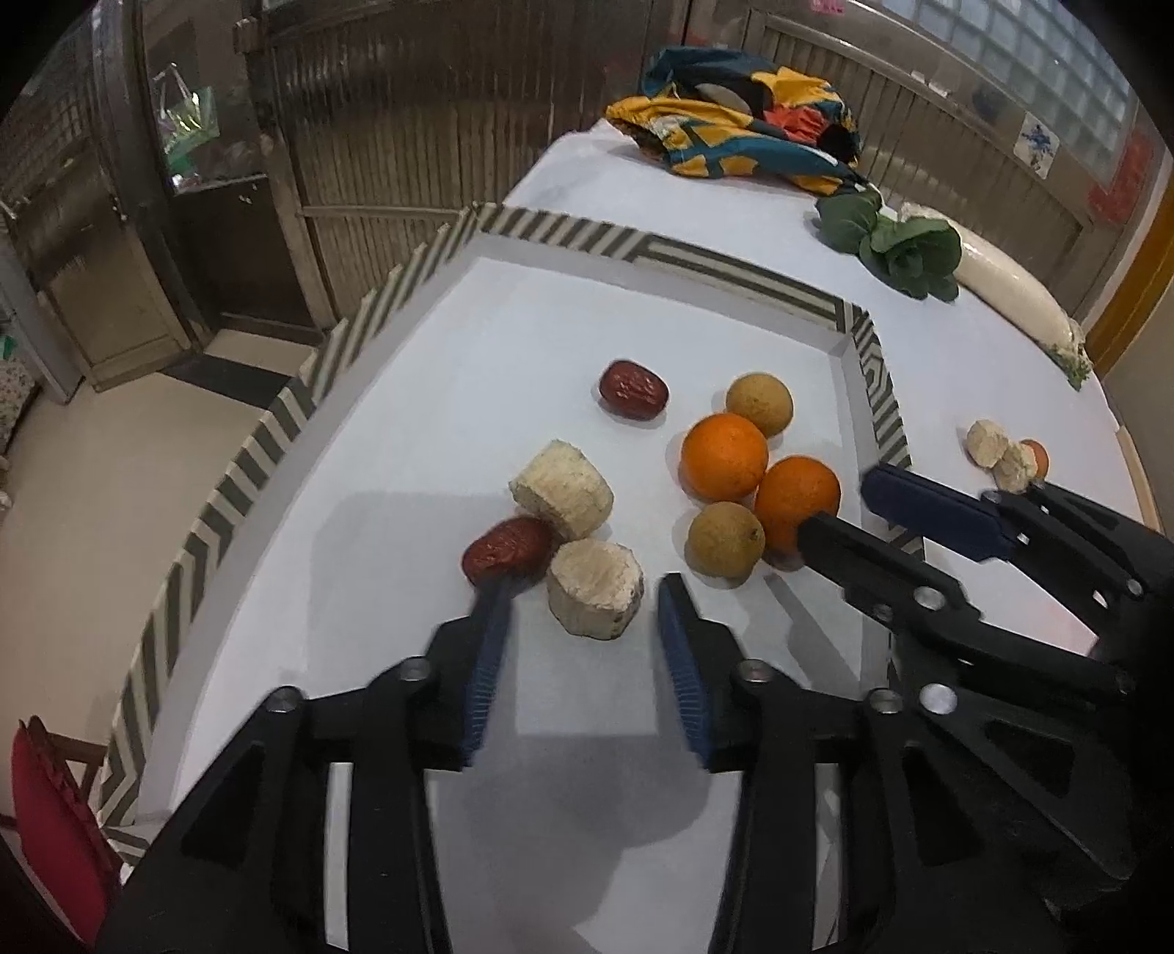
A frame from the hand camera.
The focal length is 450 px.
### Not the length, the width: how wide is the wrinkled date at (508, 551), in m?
My estimate is 0.018 meters.

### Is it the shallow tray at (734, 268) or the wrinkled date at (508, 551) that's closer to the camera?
Pretty sure it's the wrinkled date.

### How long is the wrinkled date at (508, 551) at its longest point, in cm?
Approximately 3.0 centimeters.

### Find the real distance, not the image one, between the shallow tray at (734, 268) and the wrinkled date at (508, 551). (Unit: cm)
They're about 18.0 centimeters apart.

